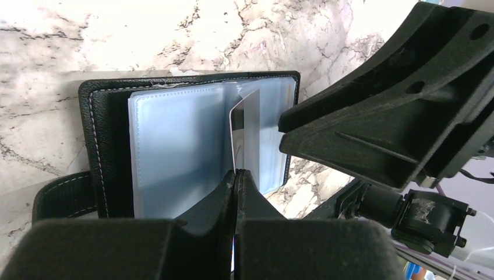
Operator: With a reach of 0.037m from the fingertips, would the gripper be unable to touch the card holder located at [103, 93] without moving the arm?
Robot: Yes.
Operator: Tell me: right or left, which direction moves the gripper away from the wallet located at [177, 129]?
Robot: Right.
